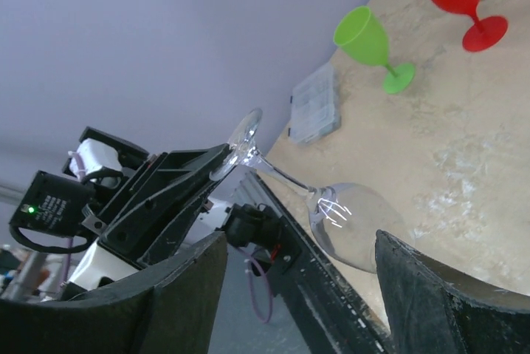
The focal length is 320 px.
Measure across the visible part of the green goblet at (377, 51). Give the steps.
Actual size ≈ 18.4 cm
Opposite edges: (343, 17), (409, 83)
Size in the image = √((409 − 343)² + (83 − 17)²) = 93 px
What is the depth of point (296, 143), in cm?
79.8
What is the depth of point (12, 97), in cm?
65.5
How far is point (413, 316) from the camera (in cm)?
9.4
